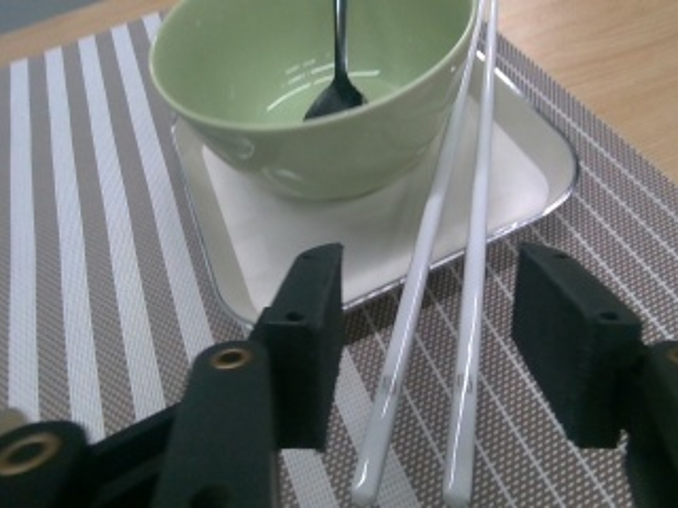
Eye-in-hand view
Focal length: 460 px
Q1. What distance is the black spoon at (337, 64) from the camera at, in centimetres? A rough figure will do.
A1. Its depth is about 21 cm.

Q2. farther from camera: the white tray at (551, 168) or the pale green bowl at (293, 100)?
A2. It's the pale green bowl.

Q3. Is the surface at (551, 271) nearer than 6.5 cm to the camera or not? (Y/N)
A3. N

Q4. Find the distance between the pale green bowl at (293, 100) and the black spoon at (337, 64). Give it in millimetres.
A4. About 31 mm, straight-line.

